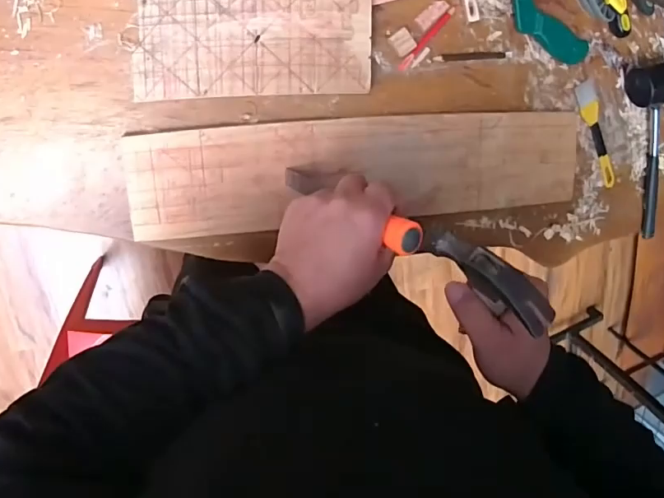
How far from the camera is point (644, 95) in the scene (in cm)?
56.5

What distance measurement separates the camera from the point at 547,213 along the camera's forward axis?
644 mm

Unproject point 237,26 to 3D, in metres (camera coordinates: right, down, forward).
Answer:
(-0.089, -0.216, 0.454)

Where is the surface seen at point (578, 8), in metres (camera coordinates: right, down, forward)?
(0.330, -0.298, 0.549)

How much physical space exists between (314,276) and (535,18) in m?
0.418

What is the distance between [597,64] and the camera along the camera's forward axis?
1.904 feet

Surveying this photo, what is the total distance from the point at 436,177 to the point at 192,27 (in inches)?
12.16

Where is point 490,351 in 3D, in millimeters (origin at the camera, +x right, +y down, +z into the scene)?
(118, 76, 358)

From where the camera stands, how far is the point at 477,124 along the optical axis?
1.845 feet

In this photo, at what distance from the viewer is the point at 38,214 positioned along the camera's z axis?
493 millimetres

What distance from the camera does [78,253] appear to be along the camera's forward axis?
1.204m

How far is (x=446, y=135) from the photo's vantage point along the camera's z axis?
0.556m

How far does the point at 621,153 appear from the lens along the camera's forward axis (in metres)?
0.634

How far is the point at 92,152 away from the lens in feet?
1.592
